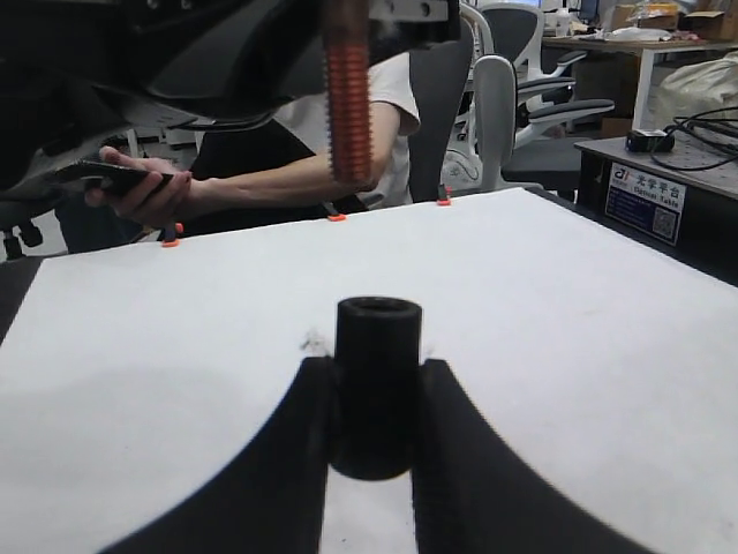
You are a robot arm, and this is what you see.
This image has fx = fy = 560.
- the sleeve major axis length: 0.03 m
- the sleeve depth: 0.10 m
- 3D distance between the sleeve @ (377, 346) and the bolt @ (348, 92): 0.05 m
